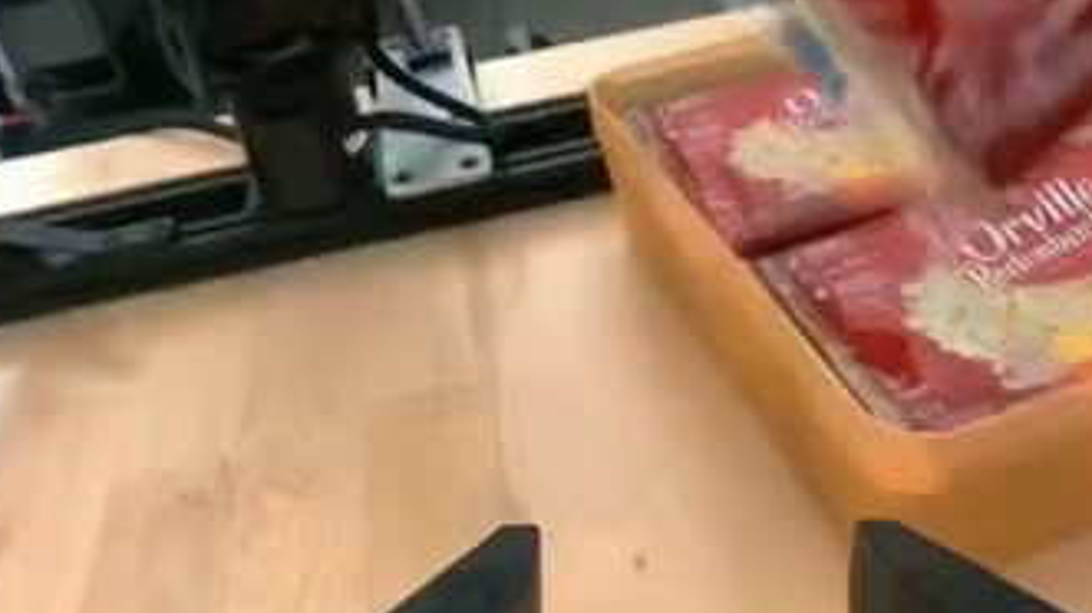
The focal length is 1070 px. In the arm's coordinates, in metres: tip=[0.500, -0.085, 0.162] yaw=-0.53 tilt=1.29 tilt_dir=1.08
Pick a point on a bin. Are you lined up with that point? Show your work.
Bin: at (1080, 426)
Going straight down, the gripper lands: below the image
Offset right in the image ≈ 0.099 m
Offset up in the image ≈ 0.132 m
Image right, in the arm's axes = (cos(yaw), sin(yaw)) = (cos(-0.53), sin(-0.53)) = (0.863, -0.506)
Image up, in the arm's axes = (-sin(yaw), cos(yaw)) = (0.506, 0.863)
Move = offset right * image right + offset up * image up = 0.099 * (0.863, -0.506) + 0.132 * (0.506, 0.863) = (0.152, 0.064) m
New position = tip + move = (0.500, -0.085) + (0.152, 0.064) = (0.652, -0.021) m
Length of the move = sqrt(0.152^2 + 0.064^2) = 0.165 m
Lined up (within 0.02 m)? 0.165 >= 0.02, so no
